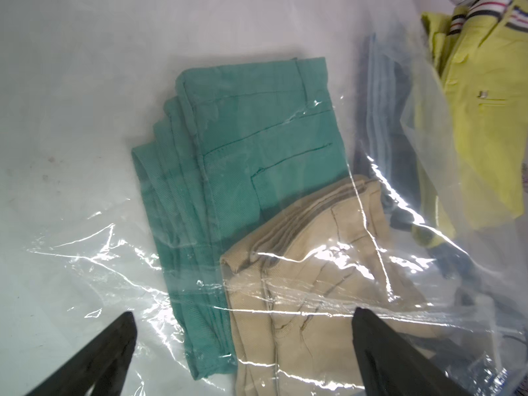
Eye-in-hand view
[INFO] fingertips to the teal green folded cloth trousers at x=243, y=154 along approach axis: 15 cm
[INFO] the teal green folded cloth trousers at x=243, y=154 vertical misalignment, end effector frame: 2 cm up
